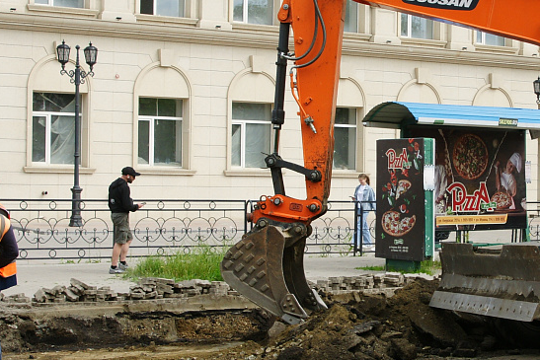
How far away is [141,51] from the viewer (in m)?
32.8

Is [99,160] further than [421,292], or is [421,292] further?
[99,160]

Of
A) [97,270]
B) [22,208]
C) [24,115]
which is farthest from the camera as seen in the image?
[24,115]

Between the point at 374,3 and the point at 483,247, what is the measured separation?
8.95 ft

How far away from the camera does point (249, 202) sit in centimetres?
2290

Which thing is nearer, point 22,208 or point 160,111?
point 22,208

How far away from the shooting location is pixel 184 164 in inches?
1321

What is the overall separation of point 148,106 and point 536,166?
14290mm

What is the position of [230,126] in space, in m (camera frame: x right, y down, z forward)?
(-1.17, -1.62, 33.84)

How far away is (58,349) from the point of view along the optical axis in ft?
40.5

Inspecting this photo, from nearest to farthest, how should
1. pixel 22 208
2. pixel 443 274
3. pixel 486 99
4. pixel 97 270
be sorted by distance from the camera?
pixel 443 274 → pixel 97 270 → pixel 22 208 → pixel 486 99

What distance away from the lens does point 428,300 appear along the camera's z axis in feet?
37.8

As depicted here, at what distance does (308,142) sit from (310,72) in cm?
73

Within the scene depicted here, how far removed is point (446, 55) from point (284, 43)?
26.5 metres

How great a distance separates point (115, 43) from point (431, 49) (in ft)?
34.7

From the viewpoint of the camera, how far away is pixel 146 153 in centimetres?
3324

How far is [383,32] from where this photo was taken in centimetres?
3592

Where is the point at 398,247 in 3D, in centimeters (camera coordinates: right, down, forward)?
(225, 118, 1926)

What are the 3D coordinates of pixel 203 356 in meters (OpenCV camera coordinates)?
(-0.66, 1.80, 11.38)

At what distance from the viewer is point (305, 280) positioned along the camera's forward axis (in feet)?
37.8

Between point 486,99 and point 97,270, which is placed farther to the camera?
point 486,99

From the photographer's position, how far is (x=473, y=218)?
21275mm

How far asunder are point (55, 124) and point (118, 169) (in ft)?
7.02
